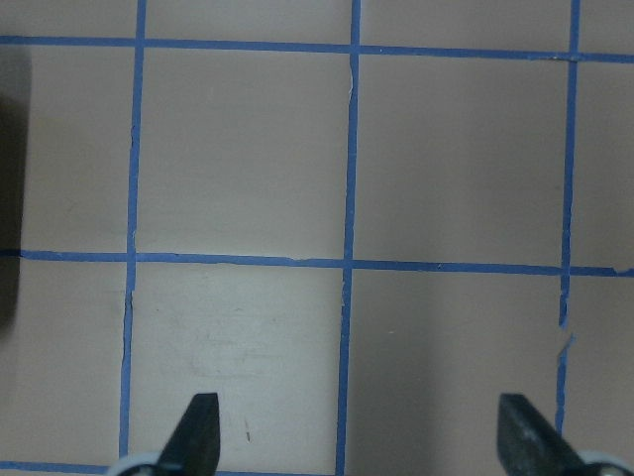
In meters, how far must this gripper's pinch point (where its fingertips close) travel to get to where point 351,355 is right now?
0.352

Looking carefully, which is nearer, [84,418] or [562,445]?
[562,445]

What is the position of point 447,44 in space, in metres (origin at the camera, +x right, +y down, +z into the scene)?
(0.139, -0.213, 0.506)

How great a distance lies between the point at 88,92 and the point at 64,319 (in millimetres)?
252

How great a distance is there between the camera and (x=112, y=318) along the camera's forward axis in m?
0.504

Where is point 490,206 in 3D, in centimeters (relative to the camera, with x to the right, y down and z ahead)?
(18.7, -3.4, 50.5)

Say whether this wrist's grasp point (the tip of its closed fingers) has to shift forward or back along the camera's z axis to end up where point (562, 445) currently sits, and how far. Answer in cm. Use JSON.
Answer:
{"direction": "back", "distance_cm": 4.7}

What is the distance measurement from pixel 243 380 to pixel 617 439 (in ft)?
1.377

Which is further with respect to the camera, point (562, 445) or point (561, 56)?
point (561, 56)

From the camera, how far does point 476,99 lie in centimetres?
50.6

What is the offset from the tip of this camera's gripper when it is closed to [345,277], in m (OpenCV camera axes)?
(0.014, -0.014, 0.344)

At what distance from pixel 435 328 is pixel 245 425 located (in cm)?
23.5

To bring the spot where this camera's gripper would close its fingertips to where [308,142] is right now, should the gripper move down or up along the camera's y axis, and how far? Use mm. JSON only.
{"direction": "up", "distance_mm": 163}

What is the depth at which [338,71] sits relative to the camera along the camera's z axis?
0.506 metres

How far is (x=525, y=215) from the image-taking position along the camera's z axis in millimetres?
505

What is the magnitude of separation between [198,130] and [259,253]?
151 mm

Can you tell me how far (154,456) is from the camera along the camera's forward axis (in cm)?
49.9

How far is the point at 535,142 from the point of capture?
50.6 centimetres

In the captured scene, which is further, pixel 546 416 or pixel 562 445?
pixel 546 416

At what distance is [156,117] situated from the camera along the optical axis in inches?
19.91

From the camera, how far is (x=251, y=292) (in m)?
0.505

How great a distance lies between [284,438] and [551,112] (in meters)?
0.464

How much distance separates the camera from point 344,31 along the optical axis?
506 mm

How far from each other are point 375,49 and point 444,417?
16.29 inches

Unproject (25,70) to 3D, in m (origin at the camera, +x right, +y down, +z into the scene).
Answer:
(-0.328, -0.184, 0.505)
